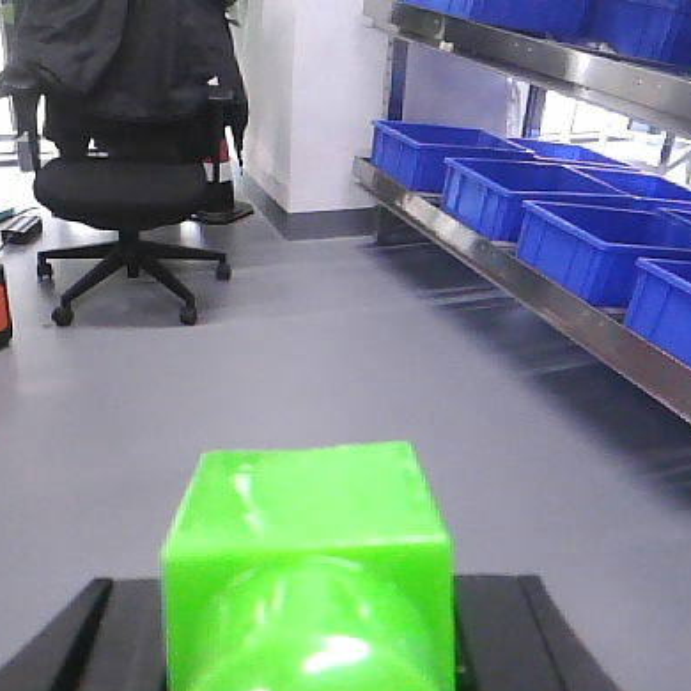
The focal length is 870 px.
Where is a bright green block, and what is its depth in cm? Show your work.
Position in the image: (305, 567)
Opposite edges: (166, 656), (455, 642)
Apparent span = sqrt((455 - 166)^2 + (656 - 642)^2) = 289 px
Real span: about 3.1 cm
Depth = focal length * real span / apparent span = 870 * 3.1 / 289 = 9.3 cm
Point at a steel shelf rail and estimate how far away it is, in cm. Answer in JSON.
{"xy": [605, 344], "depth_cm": 200.3}
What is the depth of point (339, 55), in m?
3.00
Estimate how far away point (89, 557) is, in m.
1.75
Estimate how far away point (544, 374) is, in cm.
251.7
